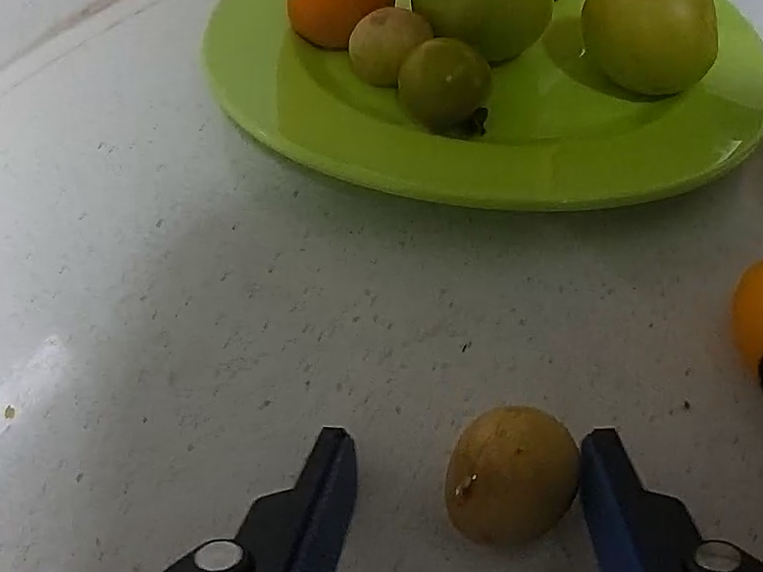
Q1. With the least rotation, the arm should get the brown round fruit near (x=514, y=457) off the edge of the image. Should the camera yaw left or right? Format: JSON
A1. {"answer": "left"}

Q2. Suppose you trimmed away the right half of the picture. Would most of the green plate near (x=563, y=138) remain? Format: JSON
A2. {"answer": "no"}

